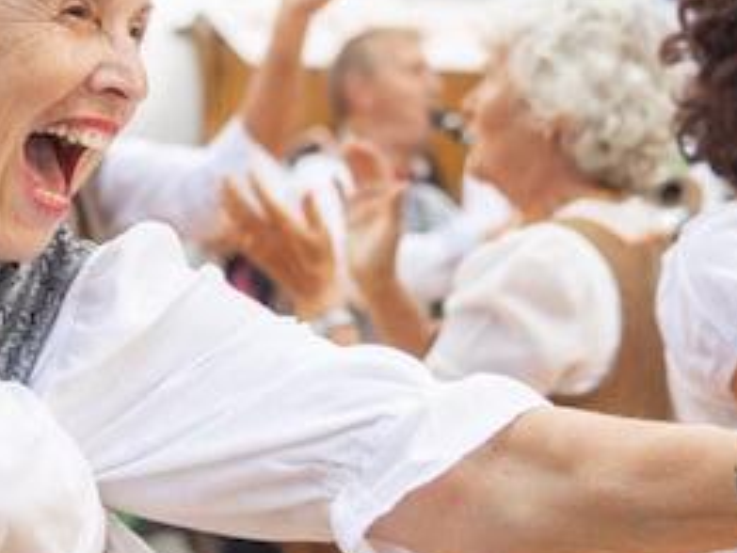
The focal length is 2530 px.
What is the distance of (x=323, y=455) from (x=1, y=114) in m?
0.45

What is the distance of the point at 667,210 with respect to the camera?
4944 millimetres

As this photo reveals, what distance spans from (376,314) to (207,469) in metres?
2.34

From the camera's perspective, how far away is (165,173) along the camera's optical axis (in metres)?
5.38

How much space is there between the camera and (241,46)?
1034 cm

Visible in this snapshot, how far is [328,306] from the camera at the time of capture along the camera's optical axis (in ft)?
14.0

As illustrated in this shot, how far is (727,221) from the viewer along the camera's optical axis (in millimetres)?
3387

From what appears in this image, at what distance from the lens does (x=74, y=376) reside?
2302 millimetres

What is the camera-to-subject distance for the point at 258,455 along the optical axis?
2279mm

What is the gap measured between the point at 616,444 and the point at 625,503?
5cm

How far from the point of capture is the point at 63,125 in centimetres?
240

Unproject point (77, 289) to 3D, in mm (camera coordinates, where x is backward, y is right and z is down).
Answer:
(-2399, -277, 13)

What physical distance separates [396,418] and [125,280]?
1.00 ft

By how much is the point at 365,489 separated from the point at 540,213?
7.55 feet

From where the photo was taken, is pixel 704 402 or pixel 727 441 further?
pixel 704 402

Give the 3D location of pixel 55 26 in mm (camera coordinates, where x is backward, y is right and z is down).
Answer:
(-2367, -295, -236)

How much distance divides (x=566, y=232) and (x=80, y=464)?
2048mm

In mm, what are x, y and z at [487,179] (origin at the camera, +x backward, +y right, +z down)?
(-4643, 215, -178)

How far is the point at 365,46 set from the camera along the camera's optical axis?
7.31 m
